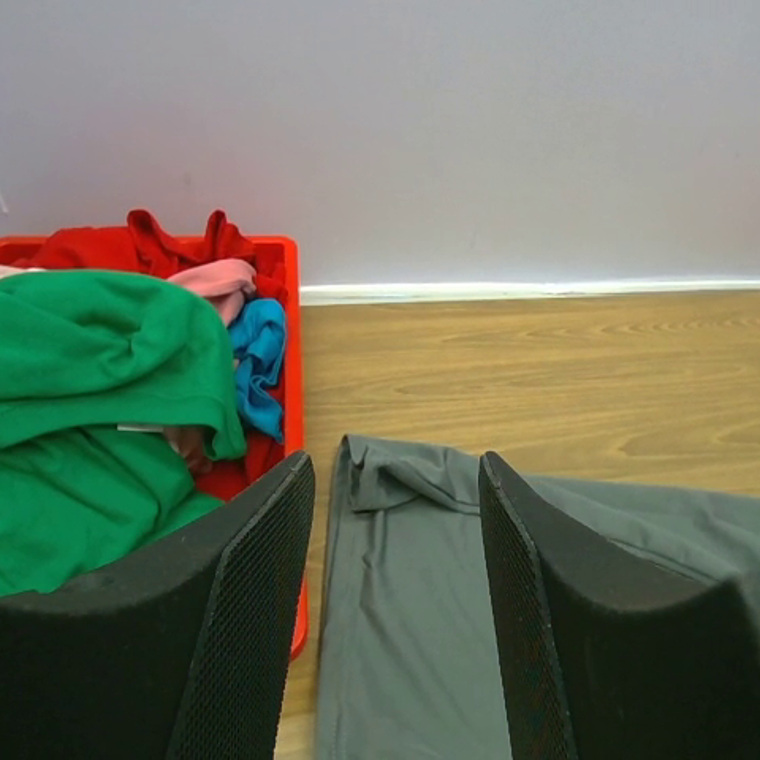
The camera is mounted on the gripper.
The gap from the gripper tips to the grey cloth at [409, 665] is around thirty-two centimetres.
